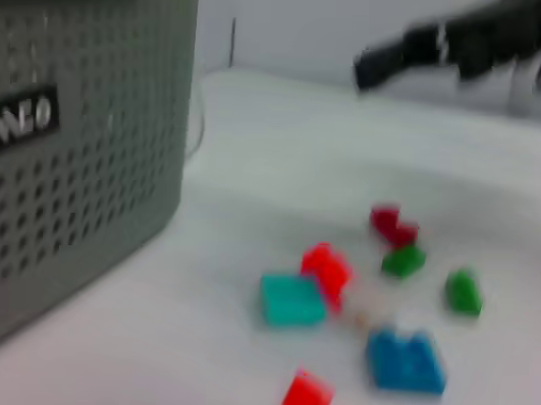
Judging by the image, how wide do you think the green block located at <403, 261> is? [mm] Answer: 17
how far apart the green block located at <403, 261> and the red block located at <308, 392>
[mm] Answer: 147
Let me know the depth of the green block located at <403, 261>. [mm] Answer: 384
